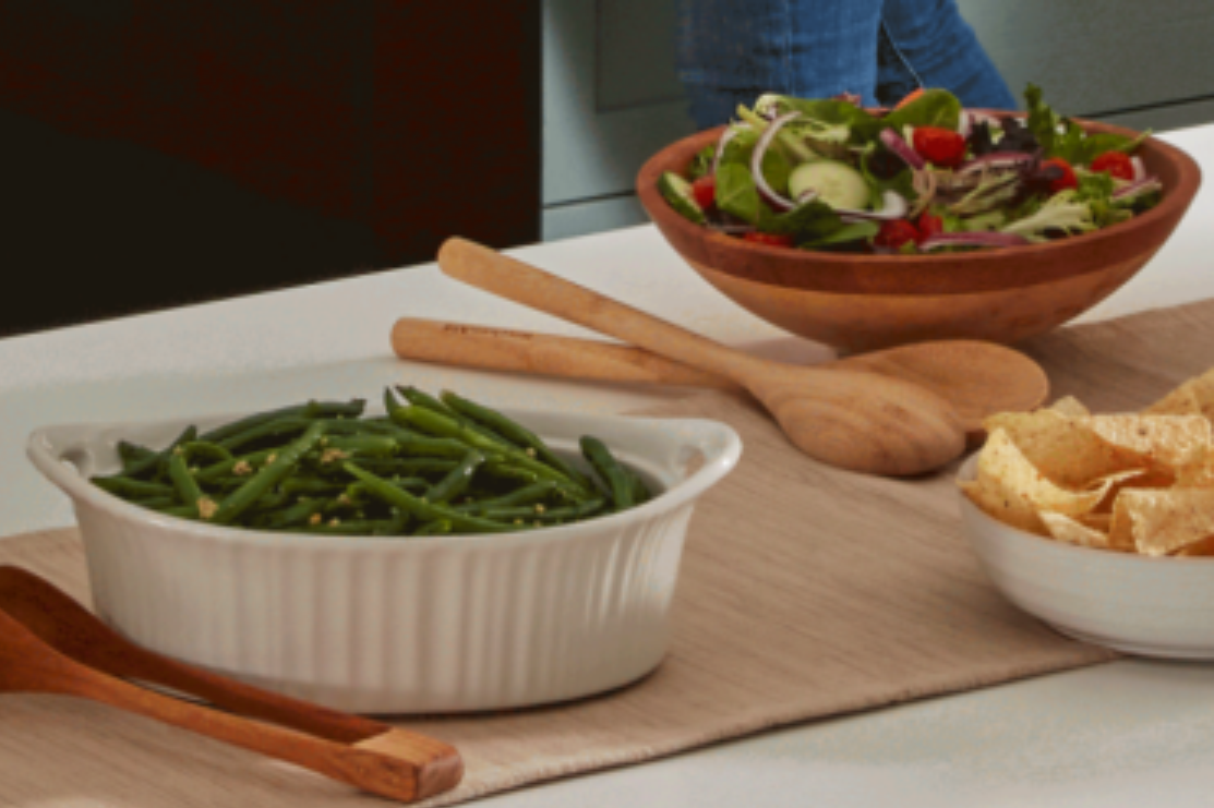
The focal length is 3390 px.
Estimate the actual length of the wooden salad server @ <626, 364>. Around 1 foot.
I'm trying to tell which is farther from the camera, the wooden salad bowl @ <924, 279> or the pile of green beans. The wooden salad bowl.
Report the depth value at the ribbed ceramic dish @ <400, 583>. Around 4 feet.
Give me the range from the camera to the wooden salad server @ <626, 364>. Around 6 feet.
